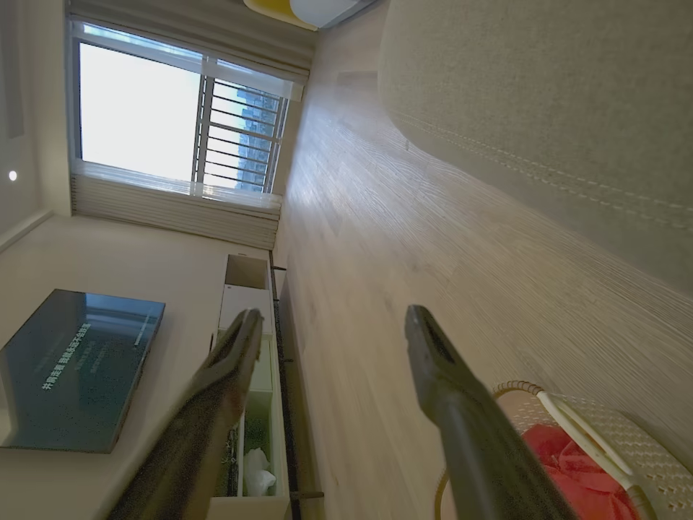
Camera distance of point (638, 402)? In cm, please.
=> Approximately 43.7 centimetres.
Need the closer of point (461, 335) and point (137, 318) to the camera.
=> Point (461, 335).
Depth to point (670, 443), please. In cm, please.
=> Approximately 39.8 centimetres.
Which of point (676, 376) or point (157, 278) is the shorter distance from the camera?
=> Point (676, 376).
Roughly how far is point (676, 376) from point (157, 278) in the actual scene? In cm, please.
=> Approximately 323.9 centimetres.
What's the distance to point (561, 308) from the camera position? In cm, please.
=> Approximately 55.5 centimetres.
